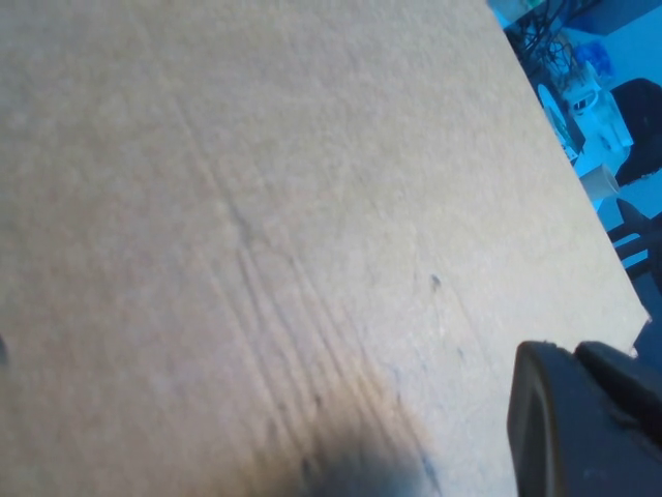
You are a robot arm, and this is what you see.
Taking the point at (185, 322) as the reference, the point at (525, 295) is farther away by 112 mm.
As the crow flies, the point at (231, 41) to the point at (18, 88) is 62 mm.
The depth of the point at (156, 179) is 124 mm.
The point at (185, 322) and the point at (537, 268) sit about 168 mm from each other.
